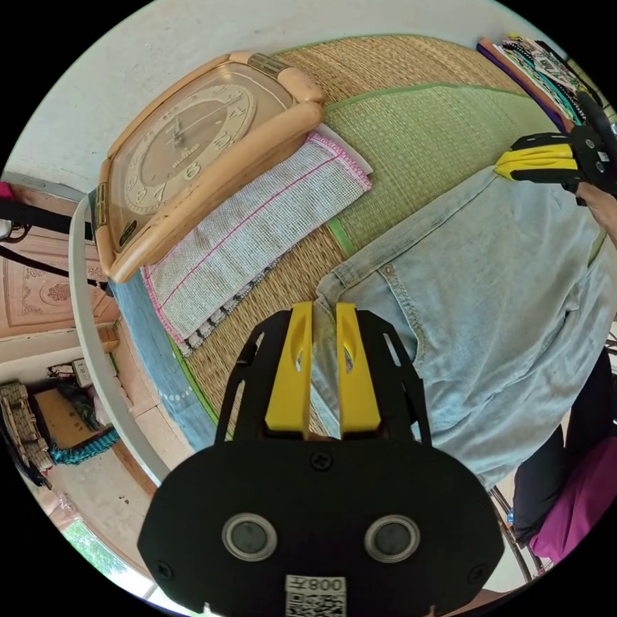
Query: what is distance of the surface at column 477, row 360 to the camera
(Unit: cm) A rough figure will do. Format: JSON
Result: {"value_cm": 26}
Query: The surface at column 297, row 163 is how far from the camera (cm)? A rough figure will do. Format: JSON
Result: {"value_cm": 28}
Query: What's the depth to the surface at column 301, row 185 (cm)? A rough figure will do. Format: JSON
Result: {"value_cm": 28}
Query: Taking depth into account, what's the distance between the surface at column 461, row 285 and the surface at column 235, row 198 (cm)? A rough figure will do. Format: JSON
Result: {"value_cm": 41}
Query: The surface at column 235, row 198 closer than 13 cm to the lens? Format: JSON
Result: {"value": false}
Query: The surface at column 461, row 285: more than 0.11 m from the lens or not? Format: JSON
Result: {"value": true}
